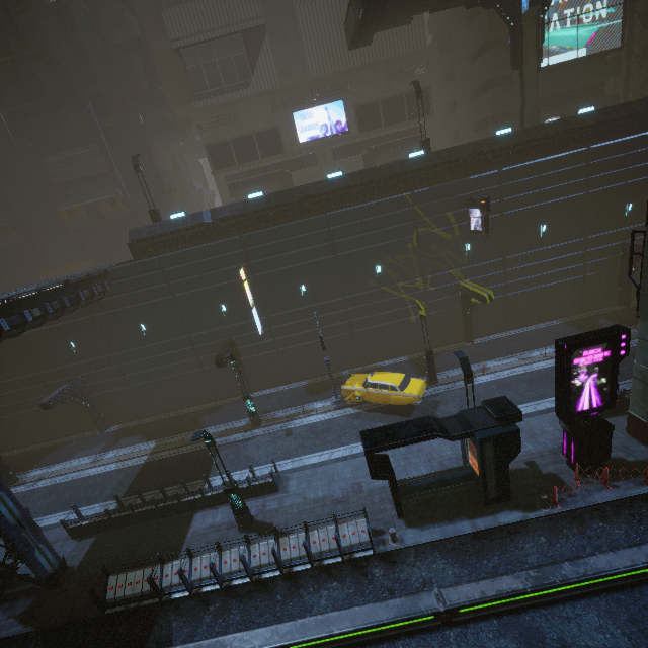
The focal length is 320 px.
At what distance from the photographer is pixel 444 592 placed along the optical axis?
10.9 m

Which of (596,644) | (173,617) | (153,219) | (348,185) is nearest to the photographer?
(596,644)

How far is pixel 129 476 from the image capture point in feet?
65.5

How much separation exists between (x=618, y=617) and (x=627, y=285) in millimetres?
23233

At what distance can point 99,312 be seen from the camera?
2341cm

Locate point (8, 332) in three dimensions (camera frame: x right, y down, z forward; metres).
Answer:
(-14.59, 0.40, 14.99)

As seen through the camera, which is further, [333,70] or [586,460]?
[333,70]

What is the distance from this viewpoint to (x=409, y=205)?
22.1 m

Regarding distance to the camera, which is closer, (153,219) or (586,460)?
(586,460)

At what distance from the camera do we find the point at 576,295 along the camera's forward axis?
25.1 m

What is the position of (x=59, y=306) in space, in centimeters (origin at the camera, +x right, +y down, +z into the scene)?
(-1459, -98, 1786)

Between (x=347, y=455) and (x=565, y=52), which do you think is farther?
(x=565, y=52)

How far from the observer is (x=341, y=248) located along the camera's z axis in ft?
74.7

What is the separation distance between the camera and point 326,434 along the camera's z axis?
1920 centimetres

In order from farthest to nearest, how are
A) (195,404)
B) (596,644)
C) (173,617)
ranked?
(195,404)
(173,617)
(596,644)

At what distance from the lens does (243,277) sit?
72.6 ft

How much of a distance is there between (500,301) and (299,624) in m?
23.2

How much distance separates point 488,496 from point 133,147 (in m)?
41.3

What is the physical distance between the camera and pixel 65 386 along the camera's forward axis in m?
23.2

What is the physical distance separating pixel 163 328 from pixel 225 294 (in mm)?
5496

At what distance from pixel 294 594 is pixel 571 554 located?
33.2ft

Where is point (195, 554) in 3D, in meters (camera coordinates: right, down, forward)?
(-5.52, 9.93, 13.96)

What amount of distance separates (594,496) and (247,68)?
136ft
